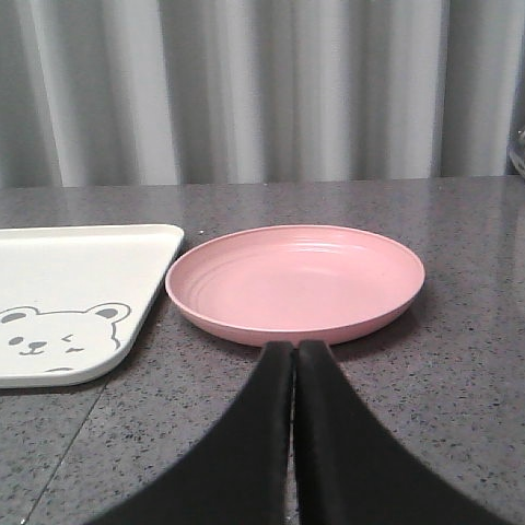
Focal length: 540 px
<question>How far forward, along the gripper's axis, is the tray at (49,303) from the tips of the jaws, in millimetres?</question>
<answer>278 millimetres</answer>
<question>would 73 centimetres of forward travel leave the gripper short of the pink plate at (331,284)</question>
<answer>No</answer>
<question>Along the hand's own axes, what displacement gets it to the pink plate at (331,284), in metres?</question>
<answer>Right by 0.031 metres, down by 0.115 metres, forward by 0.293 metres</answer>
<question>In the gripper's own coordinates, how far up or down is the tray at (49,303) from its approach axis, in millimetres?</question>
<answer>Down by 122 millimetres</answer>
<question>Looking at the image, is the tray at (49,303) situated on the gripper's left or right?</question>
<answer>Left</answer>
